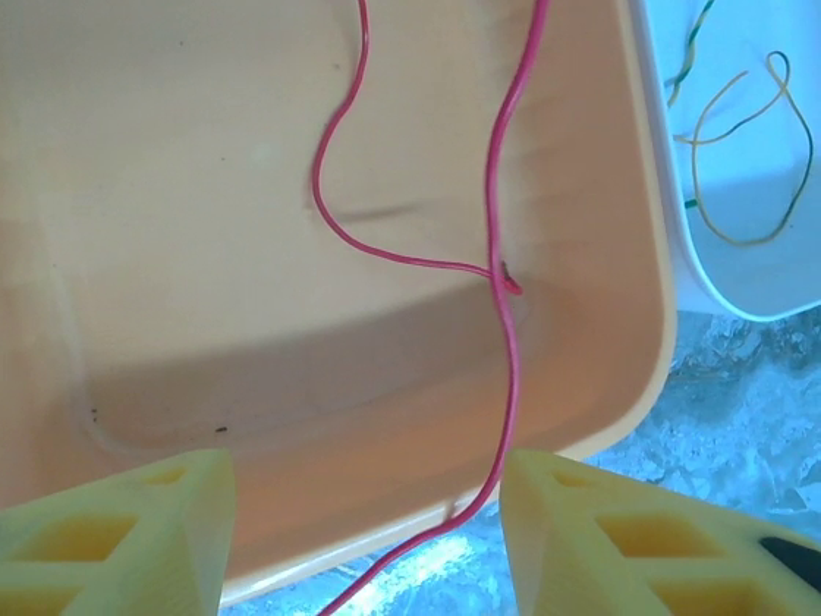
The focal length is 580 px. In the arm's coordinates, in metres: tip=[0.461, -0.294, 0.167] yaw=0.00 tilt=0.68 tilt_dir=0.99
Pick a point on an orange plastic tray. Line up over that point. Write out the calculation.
Orange plastic tray: at (128, 286)
Going straight down, the gripper lands at: (219, 391)
Error right in the picture ~ -0.034 m
Error up in the picture ~ 0.040 m
Picture right, in the arm's axes = (cos(yaw), sin(yaw)) = (cos(0.00), sin(0.00)) = (1.000, 0.000)
Picture up, in the arm's axes = (-sin(yaw), cos(yaw)) = (0.000, 1.000)
Move = error right * picture right + error up * picture up = -0.034 * (1.000, 0.000) + 0.040 * (0.000, 1.000) = (-0.034, 0.040) m
Goal = tip + move = (0.461, -0.294) + (-0.034, 0.040) = (0.427, -0.254) m
Distance to move = sqrt((-0.034)**2 + 0.040**2) = 0.052 m
Lined up before the move (within 0.02 m)? 0.052 >= 0.02, so no
